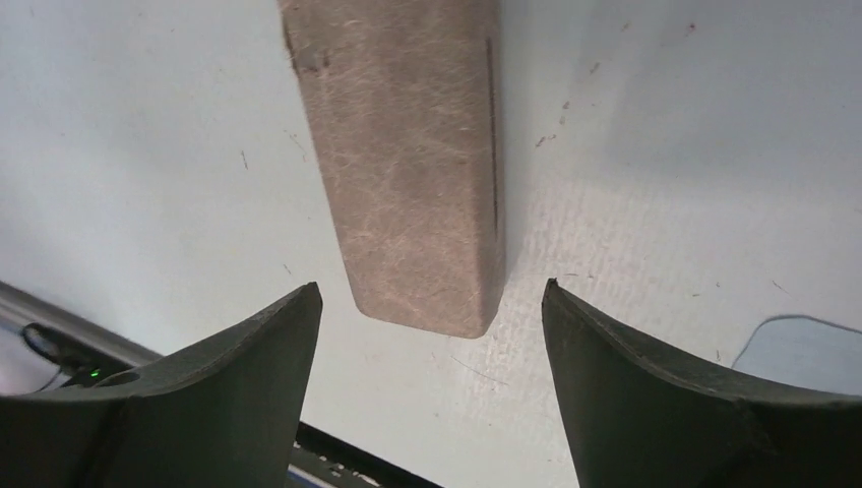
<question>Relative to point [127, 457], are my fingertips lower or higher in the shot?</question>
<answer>higher</answer>
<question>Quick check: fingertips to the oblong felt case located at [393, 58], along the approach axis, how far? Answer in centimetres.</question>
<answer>4.8</answer>
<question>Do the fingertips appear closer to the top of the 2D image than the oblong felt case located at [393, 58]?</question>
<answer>no</answer>
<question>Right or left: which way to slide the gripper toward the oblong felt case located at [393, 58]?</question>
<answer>left</answer>
